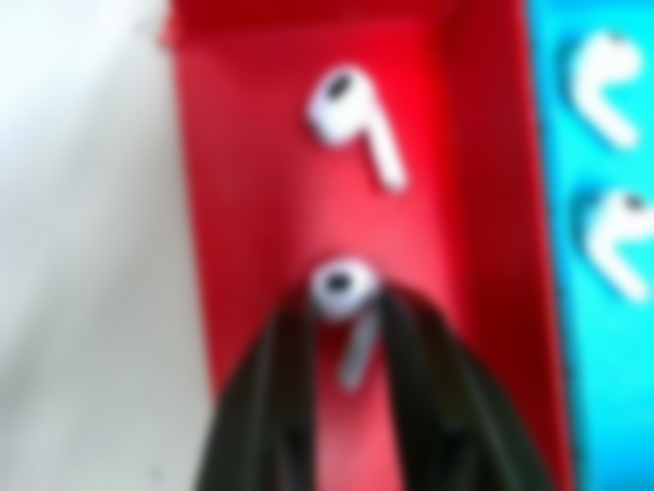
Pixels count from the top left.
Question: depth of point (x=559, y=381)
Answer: 84 millimeters

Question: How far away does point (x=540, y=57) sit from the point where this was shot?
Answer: 86 millimeters

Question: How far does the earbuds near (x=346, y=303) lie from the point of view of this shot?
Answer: 99 millimeters

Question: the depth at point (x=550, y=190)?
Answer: 87 millimeters

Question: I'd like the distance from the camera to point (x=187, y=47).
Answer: 104 millimeters

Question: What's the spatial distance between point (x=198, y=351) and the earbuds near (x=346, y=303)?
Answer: 45 millimeters

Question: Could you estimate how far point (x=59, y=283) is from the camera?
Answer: 107 millimeters

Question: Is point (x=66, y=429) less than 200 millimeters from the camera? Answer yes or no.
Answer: yes

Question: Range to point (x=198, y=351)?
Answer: 111 millimeters

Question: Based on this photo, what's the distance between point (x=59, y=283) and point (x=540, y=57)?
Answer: 129 millimeters

